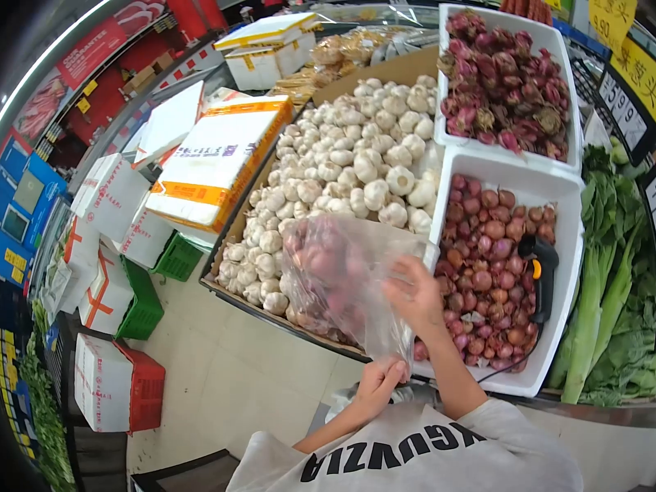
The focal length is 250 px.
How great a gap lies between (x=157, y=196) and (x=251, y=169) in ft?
1.313

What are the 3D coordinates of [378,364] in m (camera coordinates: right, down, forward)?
(0.062, 0.150, 0.290)

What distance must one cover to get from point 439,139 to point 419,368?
1.349 ft

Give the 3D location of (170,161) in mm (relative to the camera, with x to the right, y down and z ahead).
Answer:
(-647, -342, 842)

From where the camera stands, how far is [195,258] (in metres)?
1.776

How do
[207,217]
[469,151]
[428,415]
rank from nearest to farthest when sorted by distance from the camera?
[428,415] → [469,151] → [207,217]

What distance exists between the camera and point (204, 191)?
0.698 metres

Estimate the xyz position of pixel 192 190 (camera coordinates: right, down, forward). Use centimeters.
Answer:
(-43.9, -17.6, 71.7)

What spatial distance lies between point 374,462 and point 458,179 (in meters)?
0.508

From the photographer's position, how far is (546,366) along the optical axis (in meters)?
0.276

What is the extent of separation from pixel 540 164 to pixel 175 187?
1.016 m

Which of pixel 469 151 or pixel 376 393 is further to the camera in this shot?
pixel 469 151

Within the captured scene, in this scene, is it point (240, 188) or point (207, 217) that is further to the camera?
point (240, 188)

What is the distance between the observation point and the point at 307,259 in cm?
43.9

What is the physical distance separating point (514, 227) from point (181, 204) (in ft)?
2.908

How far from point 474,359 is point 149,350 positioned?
7.953 ft

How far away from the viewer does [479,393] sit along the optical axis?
285 millimetres

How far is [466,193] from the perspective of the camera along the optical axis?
47.0 cm

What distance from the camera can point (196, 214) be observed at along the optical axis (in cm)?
65.5

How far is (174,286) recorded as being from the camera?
181.0cm

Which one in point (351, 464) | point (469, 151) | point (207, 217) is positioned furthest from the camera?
point (207, 217)

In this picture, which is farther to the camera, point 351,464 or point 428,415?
point 428,415

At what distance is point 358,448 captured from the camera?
0.224 metres
